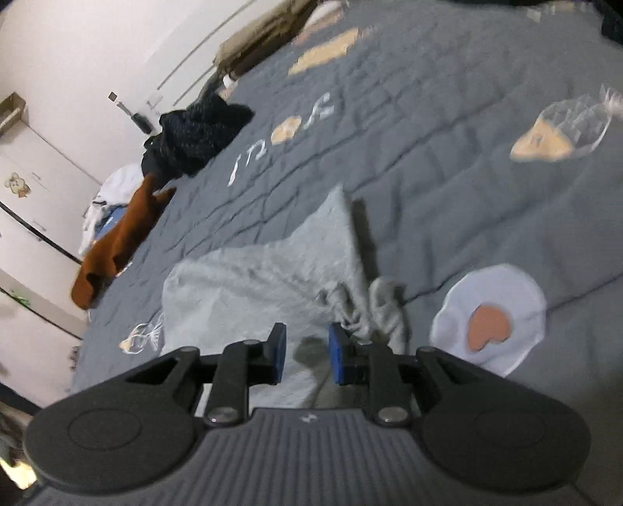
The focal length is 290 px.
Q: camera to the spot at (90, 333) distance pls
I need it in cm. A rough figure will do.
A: 60 cm.
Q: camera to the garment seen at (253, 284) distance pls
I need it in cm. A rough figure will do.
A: 20 cm.
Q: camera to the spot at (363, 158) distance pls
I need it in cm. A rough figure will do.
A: 27 cm.
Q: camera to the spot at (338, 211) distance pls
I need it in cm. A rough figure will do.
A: 21 cm.
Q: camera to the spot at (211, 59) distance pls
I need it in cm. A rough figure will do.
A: 129 cm.
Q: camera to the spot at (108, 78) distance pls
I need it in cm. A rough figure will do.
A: 132 cm.
